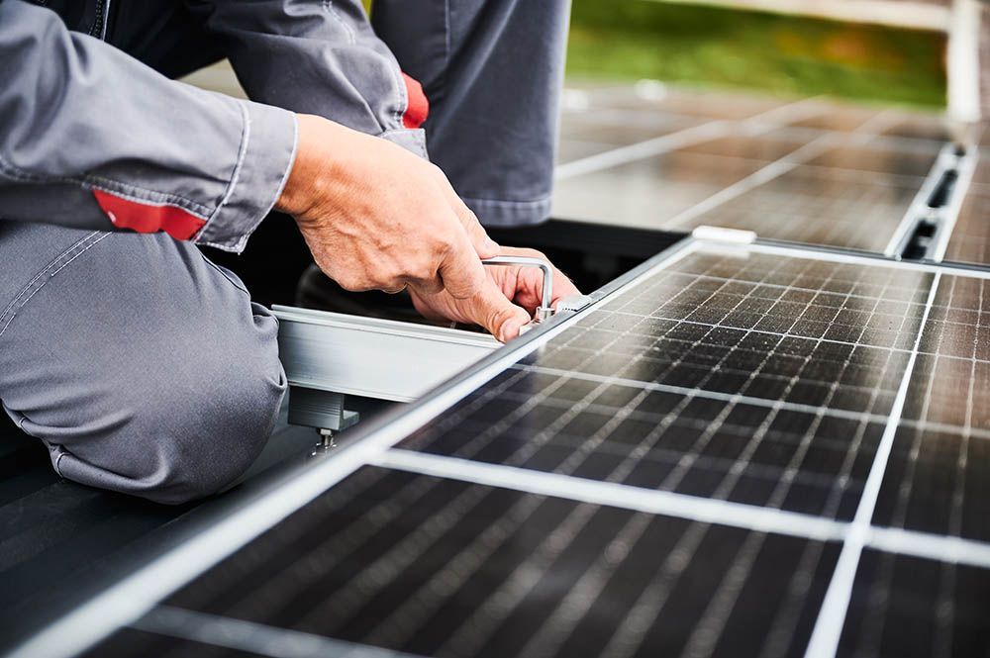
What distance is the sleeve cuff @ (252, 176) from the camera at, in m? 1.481 metres
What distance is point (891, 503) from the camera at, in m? 1.188 metres
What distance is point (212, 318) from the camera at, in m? 1.735 metres
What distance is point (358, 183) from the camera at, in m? 1.532 metres
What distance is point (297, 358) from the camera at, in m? 1.792 metres
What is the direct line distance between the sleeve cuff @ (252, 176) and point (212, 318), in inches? 11.2 inches
